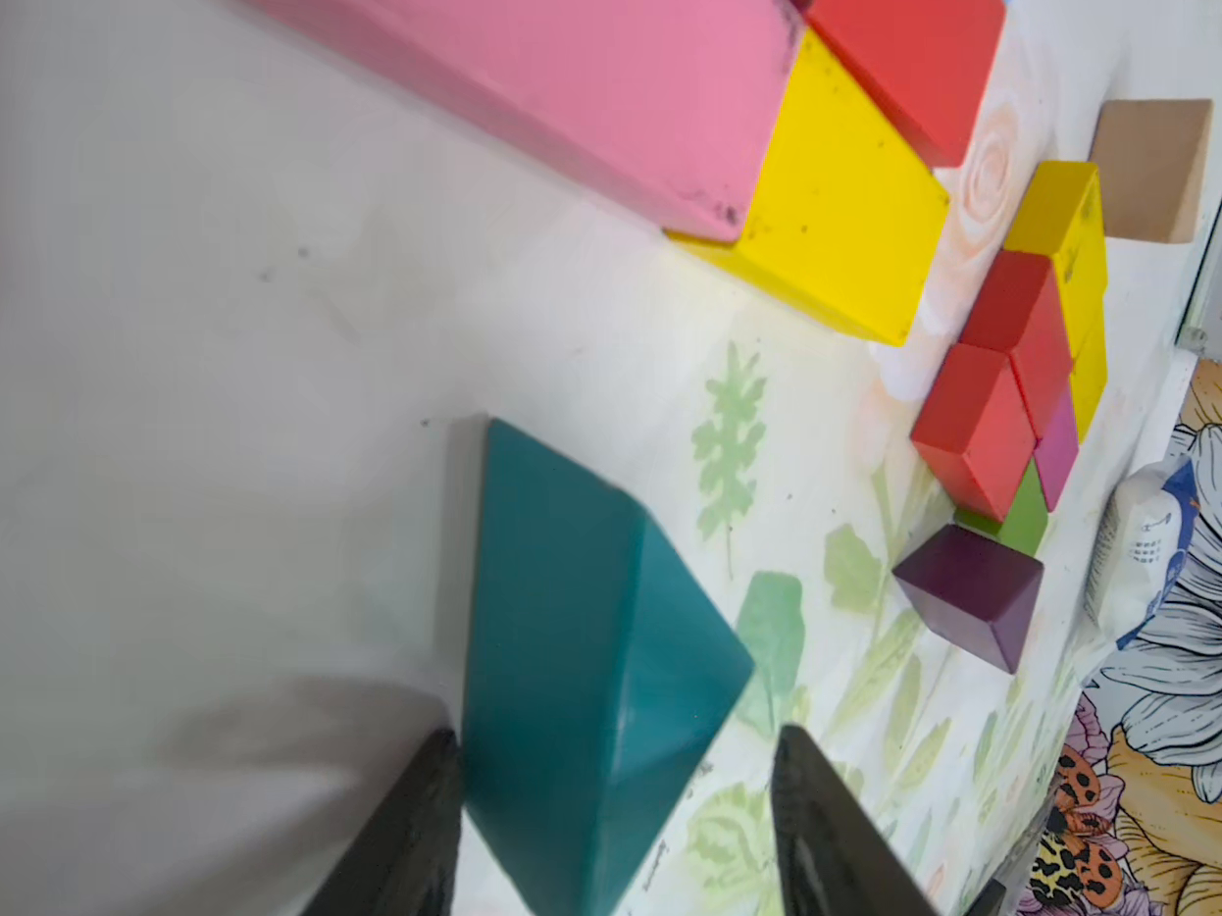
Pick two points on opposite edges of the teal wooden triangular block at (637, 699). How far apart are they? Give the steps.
Physical size ~ 3.6 cm
Endpoints: (464, 684), (733, 708)
Apparent size = sqrt((733 - 464)**2 + (708 - 684)**2) = 270 px
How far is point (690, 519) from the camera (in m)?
0.12
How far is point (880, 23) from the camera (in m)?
0.10
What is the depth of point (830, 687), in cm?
18.7
